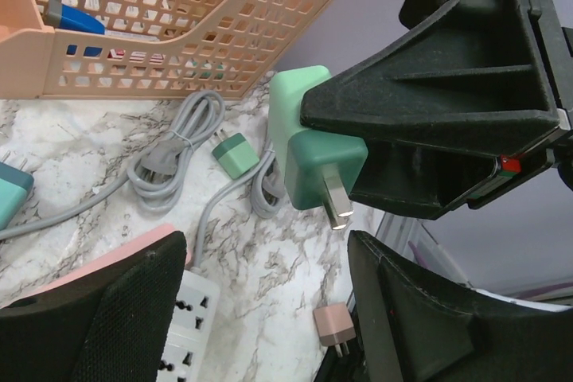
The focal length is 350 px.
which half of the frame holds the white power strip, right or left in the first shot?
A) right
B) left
B

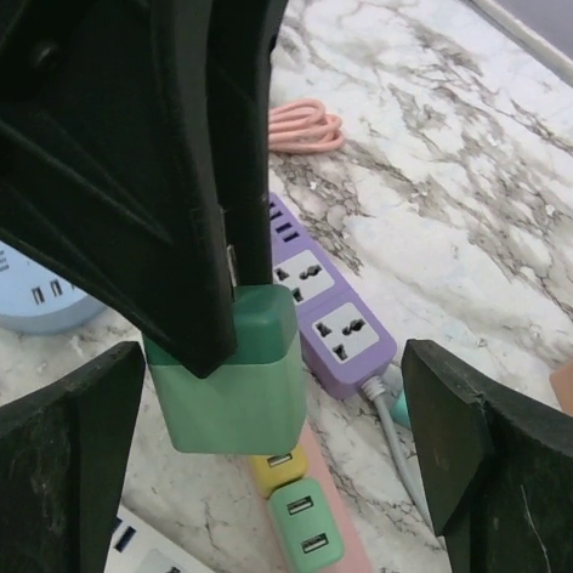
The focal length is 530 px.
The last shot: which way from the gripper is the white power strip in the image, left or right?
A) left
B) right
A

